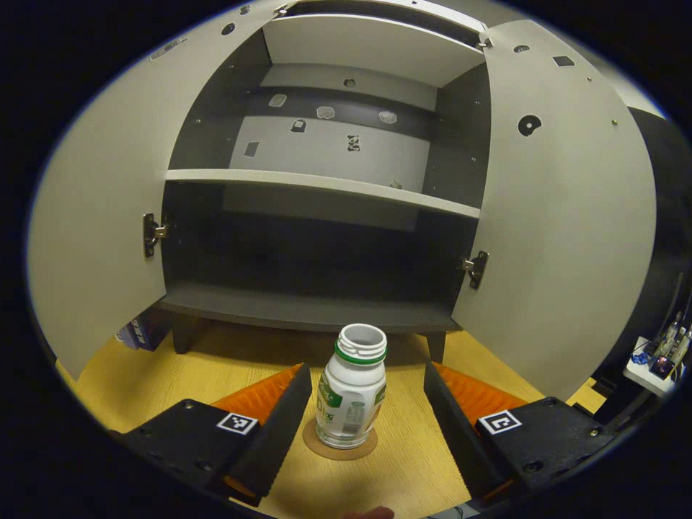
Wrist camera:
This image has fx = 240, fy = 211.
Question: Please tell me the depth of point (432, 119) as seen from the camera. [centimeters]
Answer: 45.5 cm.

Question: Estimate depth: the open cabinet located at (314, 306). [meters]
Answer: 0.317 m.

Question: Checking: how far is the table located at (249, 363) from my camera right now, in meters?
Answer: 0.325 m.

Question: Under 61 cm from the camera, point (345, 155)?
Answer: Yep.

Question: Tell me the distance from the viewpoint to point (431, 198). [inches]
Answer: 9.7 in.

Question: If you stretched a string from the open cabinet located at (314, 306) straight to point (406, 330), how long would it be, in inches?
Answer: 5.3 in.

